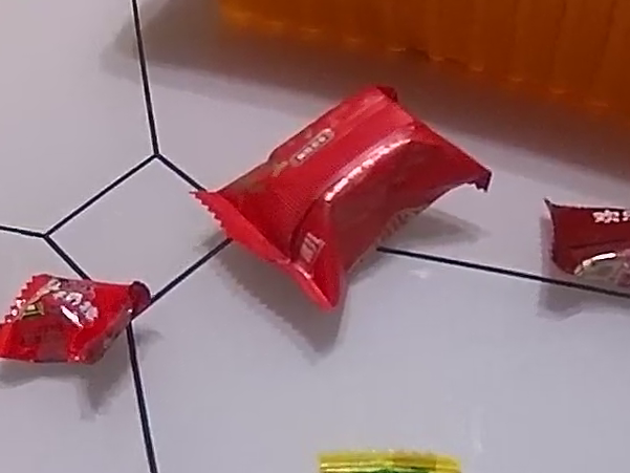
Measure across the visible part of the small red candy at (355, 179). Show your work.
Actual size ≈ 5.5 cm
Edge pixels: (259, 256), (424, 125)
Size in the image = √((424 − 259)² + (256 − 125)²) = 211 px
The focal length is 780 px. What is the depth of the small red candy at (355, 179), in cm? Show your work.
Distance from the camera = focal length × actual size / size in the image = 780 × 5.5 / 211 = 20.3 cm
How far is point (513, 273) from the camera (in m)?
0.217
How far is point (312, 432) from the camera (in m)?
0.190
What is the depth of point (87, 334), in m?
0.181
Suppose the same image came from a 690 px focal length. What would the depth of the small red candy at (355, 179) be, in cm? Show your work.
Distance from the camera = focal length × actual size / size in the image = 690 × 5.5 / 211 = 18.0 cm
